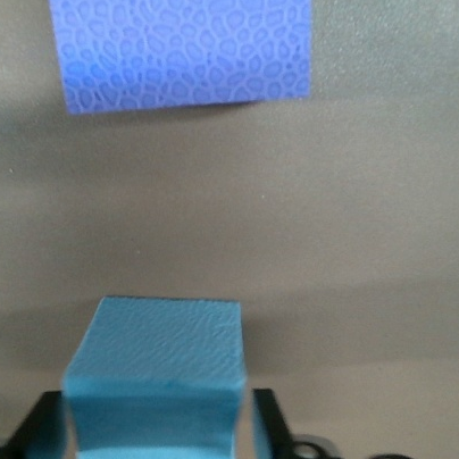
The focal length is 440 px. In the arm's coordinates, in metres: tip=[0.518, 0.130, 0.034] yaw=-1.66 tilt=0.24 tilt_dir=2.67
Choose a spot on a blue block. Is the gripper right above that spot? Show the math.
Blue block: pixel (152, 416)
Where the gripper would land: (159, 411)
Offset right in the picture ≈ 0.003 m
Offset up in the picture ≈ 0.016 m
Picture right, in the arm's axes = (cos(yaw), sin(yaw)) = (cos(-1.66), sin(-1.66)) = (-0.089, -0.996)
Picture up, in the arm's axes = (-sin(yaw), cos(yaw)) = (0.996, -0.089)
Move = offset right × picture right + offset up × picture up = 0.003 × (-0.089, -0.996) + 0.016 × (0.996, -0.089) = (0.016, -0.004) m
New position = tip + move = (0.518, 0.130) + (0.016, -0.004) = (0.534, 0.126) m
Length of the move = √(0.016² + (-0.004)²) = 0.016 m
Lined up (within 0.02 m)? 0.016 < 0.02, so yes
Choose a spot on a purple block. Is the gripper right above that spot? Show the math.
Purple block: pixel (180, 40)
Where the gripper would land: (159, 411)
Offset right in the picture ≈ 0.013 m
Offset up in the picture ≈ 0.123 m
Picture right, in the arm's axes = (cos(yaw), sin(yaw)) = (cos(-1.66), sin(-1.66)) = (-0.089, -0.996)
Picture up, in the arm's axes = (-sin(yaw), cos(yaw)) = (0.996, -0.089)
Move = offset right × picture right + offset up × picture up = 0.013 × (-0.089, -0.996) + 0.123 × (0.996, -0.089) = (0.121, -0.024) m
New position = tip + move = (0.518, 0.130) + (0.121, -0.024) = (0.639, 0.106) m
Length of the move = √(0.121² + (-0.024)²) = 0.123 m
Lined up (within 0.02 m)? 0.123 ≥ 0.02, so no
